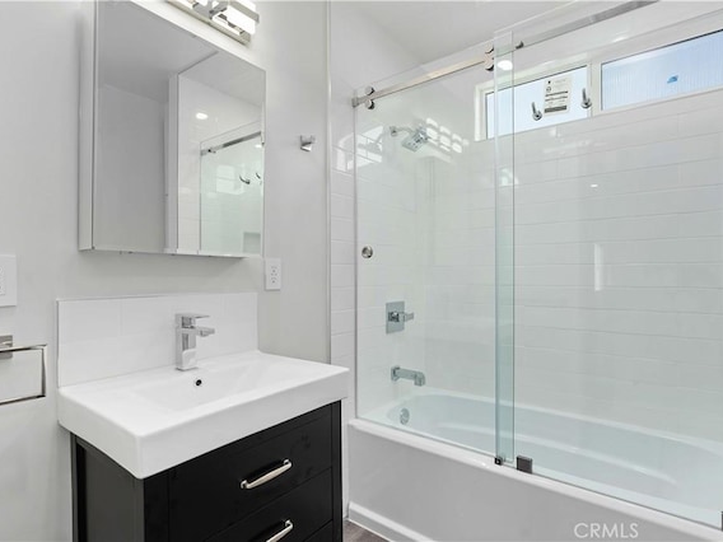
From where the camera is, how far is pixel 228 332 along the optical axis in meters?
1.49

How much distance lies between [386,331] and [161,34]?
158 cm

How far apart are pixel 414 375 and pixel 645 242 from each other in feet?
4.29

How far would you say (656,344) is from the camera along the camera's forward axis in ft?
6.23

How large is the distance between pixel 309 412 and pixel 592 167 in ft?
5.99

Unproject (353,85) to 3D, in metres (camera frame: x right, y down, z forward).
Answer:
(-0.04, -0.93, 2.09)

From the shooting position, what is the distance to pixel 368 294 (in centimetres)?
212

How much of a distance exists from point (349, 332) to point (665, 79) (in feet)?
6.17

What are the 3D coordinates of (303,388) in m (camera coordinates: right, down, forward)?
(-0.16, 0.32, 1.14)

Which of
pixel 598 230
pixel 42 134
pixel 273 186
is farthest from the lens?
pixel 598 230

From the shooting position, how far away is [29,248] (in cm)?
104

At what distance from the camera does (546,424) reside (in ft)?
6.69

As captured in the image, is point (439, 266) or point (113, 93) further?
point (439, 266)

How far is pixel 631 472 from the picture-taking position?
1752 mm

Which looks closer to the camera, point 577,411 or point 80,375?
point 80,375

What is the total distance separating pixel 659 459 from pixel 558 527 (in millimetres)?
739

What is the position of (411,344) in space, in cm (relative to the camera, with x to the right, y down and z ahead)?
(28, 40, 230)

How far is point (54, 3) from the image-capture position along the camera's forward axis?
1089 millimetres

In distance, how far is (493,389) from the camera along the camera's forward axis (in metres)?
2.05

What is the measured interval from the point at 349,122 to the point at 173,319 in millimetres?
1275

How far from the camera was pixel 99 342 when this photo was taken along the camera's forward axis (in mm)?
1156

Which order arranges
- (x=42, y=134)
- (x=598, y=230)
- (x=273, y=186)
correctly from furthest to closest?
(x=598, y=230) > (x=273, y=186) > (x=42, y=134)

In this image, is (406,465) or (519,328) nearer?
(406,465)
